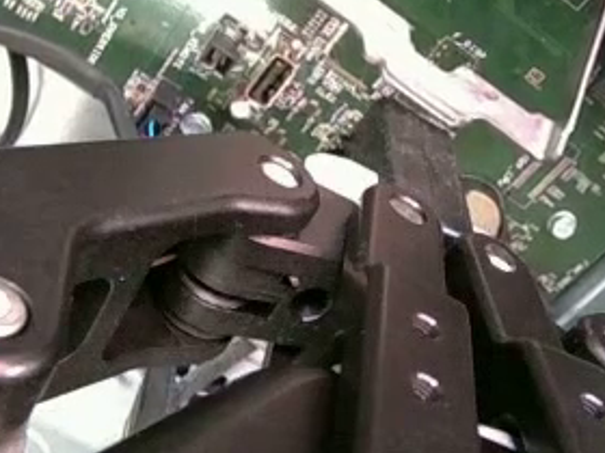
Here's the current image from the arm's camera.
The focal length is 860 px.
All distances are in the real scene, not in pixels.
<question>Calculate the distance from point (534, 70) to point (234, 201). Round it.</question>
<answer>Looks like 13 cm.</answer>
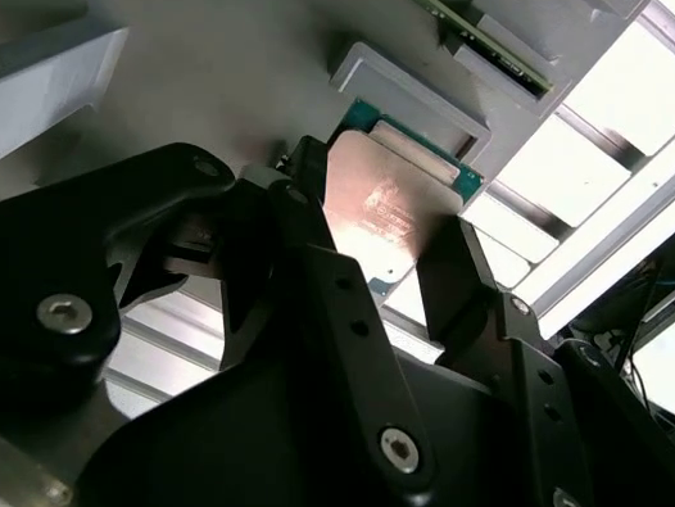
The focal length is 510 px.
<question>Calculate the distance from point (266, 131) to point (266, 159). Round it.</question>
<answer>Looks like 1 cm.</answer>
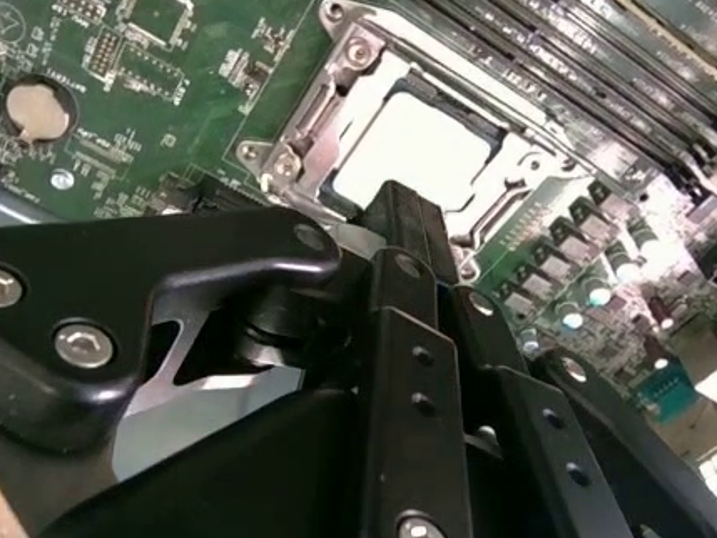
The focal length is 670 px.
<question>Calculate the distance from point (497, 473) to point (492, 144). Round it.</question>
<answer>Looks like 15 cm.</answer>
